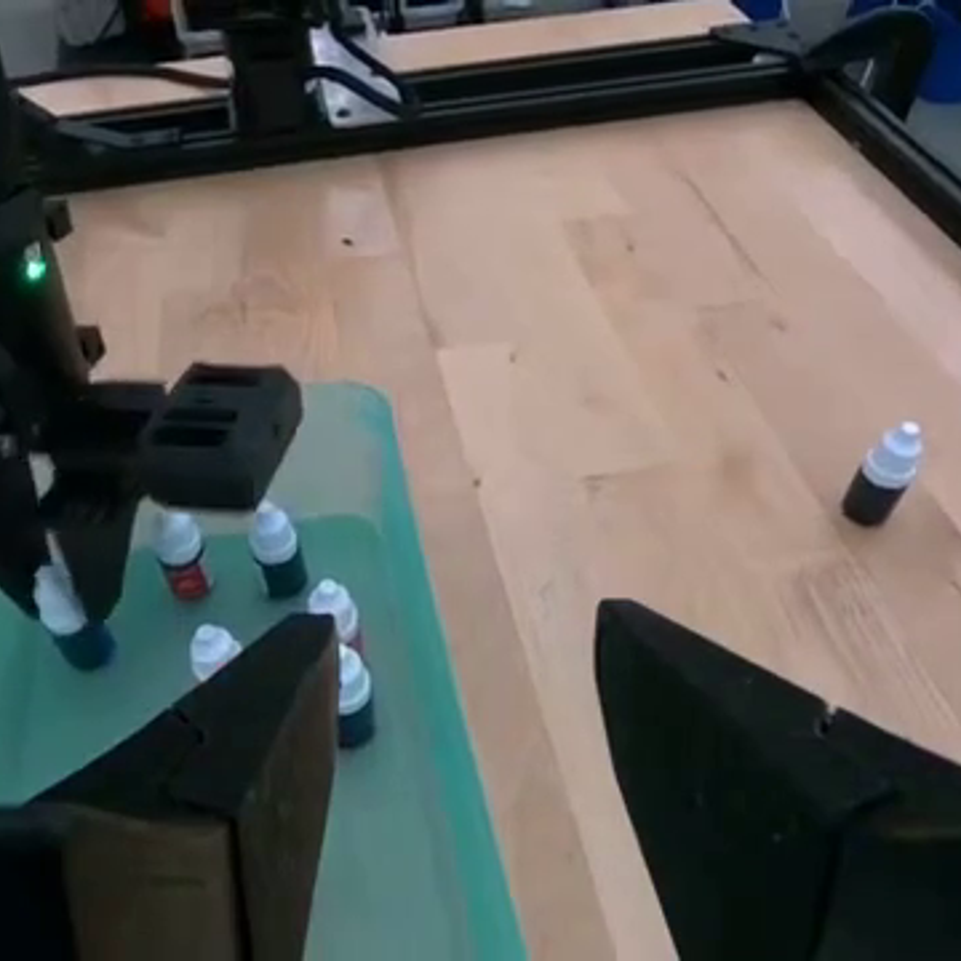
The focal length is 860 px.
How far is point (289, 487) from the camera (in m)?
0.363
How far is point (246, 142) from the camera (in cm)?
55.9
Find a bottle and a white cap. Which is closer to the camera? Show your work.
Bottle: at (890, 468), depth ≈ 33.4 cm
White cap: at (206, 636), depth ≈ 29.2 cm
Compare the depths: 29.2 < 33.4
Closer: white cap
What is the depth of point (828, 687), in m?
0.307
